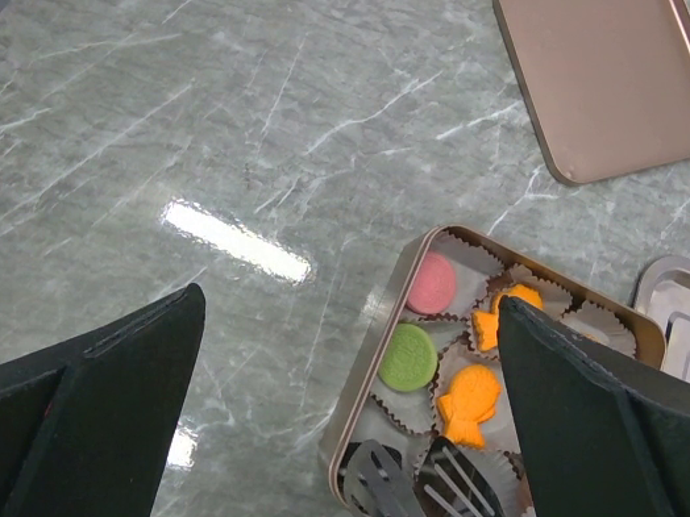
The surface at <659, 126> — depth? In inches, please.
16.9 in

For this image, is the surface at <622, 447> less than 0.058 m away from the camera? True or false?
false

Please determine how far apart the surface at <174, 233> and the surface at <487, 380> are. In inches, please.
9.3 in

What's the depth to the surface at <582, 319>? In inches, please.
14.6 in

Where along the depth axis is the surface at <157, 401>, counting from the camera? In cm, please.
12.2 cm

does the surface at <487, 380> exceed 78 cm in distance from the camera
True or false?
false

